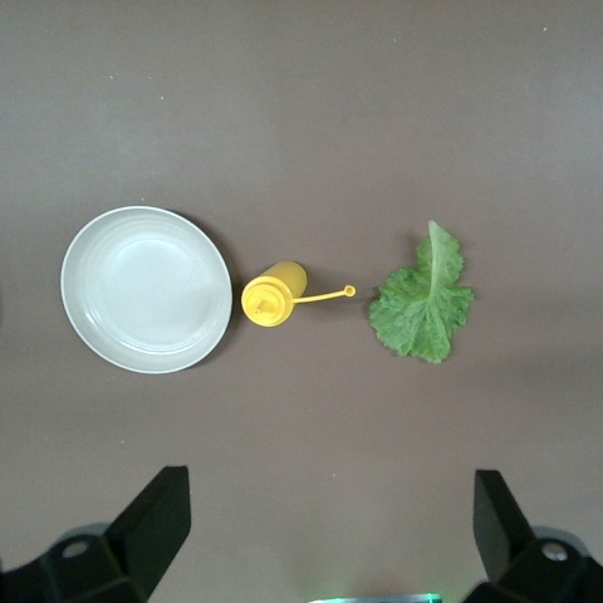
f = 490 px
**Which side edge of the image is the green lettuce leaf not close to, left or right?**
left

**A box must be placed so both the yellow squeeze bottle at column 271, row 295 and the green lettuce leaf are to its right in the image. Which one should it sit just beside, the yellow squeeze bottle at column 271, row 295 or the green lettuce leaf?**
the yellow squeeze bottle

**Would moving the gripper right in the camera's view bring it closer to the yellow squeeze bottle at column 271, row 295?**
no

